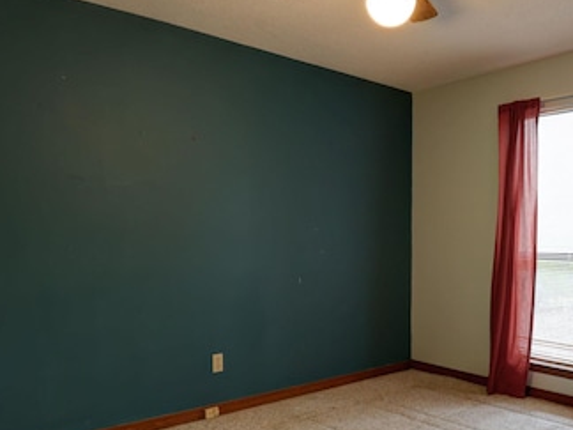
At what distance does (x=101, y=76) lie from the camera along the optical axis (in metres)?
3.23

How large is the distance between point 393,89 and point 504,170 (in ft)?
4.37

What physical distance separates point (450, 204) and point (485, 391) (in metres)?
1.58

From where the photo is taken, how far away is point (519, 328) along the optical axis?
365 centimetres

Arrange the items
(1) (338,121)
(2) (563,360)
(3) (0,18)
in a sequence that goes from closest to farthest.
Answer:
1. (3) (0,18)
2. (2) (563,360)
3. (1) (338,121)

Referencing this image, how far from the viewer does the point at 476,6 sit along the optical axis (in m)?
2.91

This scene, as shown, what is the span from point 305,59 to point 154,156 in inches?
55.6

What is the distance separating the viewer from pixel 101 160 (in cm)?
320

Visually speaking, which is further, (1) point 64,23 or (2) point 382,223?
(2) point 382,223

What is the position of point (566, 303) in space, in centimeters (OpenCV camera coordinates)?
(205, 64, 351)

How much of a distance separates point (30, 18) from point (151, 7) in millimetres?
632

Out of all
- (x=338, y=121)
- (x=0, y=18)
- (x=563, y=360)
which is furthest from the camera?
(x=338, y=121)

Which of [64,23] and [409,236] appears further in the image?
[409,236]

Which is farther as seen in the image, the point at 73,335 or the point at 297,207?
the point at 297,207

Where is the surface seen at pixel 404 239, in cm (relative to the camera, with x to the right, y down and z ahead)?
(109, 23, 462)

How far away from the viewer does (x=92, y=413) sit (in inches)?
121

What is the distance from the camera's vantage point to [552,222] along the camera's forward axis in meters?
3.63

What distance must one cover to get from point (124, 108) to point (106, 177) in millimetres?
436

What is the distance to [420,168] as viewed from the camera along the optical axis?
4.63m

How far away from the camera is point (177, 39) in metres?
3.50

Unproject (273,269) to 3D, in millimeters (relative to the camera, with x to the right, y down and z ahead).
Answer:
(-82, 414, 3832)

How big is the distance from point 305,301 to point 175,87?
1.77 metres

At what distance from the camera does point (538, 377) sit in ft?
11.8
